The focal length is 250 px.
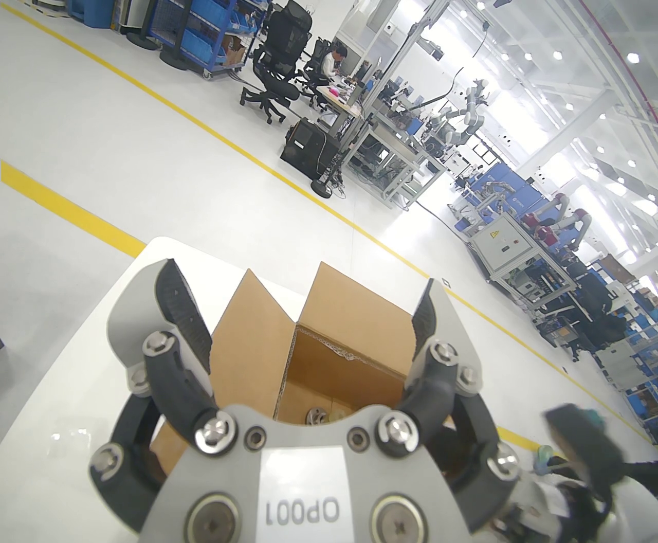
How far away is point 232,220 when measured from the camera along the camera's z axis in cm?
161.1

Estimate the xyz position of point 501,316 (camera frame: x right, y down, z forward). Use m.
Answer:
(2.736, 0.710, 3.453)

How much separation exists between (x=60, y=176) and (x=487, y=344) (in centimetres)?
372.3

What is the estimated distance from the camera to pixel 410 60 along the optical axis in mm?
4827

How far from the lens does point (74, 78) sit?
154.7 cm

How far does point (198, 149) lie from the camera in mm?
1862

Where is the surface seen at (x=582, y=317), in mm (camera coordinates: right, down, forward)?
(4631, 854, 3899)

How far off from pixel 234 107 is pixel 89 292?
2.659 meters

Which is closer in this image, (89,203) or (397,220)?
(89,203)

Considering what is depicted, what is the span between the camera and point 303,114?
12.456 ft

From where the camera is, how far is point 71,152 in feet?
3.967

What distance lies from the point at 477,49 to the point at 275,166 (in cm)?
596.1

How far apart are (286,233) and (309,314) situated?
59.41 inches

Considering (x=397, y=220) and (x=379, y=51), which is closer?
(x=397, y=220)

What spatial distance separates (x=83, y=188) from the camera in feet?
3.724

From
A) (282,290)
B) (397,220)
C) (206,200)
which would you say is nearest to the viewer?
(282,290)

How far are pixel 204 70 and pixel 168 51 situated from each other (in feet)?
1.357

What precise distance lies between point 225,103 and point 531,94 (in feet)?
23.077

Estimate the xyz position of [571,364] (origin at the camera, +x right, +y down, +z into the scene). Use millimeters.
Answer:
(4684, 1760, 4091)

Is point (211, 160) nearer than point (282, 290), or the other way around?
point (282, 290)

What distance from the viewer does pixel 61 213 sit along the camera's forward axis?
100.2cm

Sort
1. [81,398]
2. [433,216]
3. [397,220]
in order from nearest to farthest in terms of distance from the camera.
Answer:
[81,398] → [397,220] → [433,216]

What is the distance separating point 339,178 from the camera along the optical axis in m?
3.043
